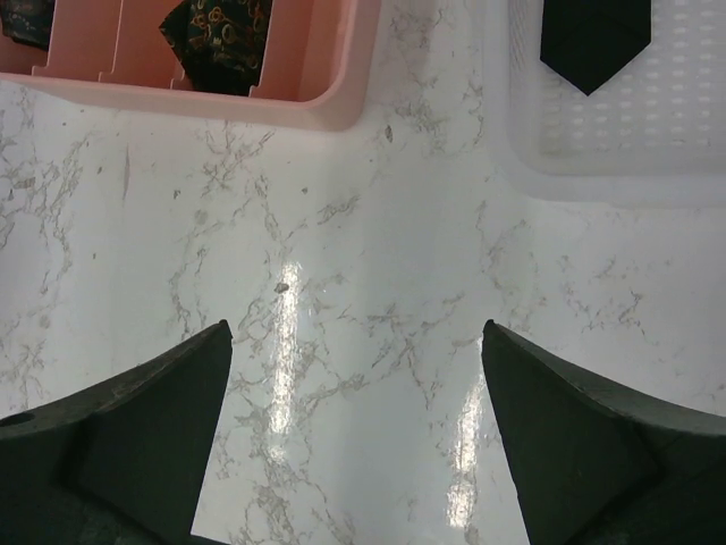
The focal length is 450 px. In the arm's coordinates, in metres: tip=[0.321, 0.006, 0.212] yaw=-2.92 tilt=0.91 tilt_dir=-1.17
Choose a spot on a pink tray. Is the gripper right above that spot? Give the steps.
Pink tray: at (115, 61)
Where the gripper would land: (413, 306)
Gap right in the image ≈ -0.208 m
Gap up in the image ≈ 0.180 m
Image right, in the arm's axes = (cos(yaw), sin(yaw)) = (cos(-2.92), sin(-2.92)) = (-0.976, -0.220)
Image up, in the arm's axes = (-sin(yaw), cos(yaw)) = (0.220, -0.976)
Move = gap right × image right + gap up × image up = -0.208 × (-0.976, -0.220) + 0.180 × (0.220, -0.976) = (0.243, -0.130) m
New position = tip + move = (0.321, 0.006) + (0.243, -0.130) = (0.564, -0.124) m
Length of the move = √(0.243² + (-0.130)²) = 0.276 m
Lined up (within 0.02 m)? 0.276 ≥ 0.02, so no
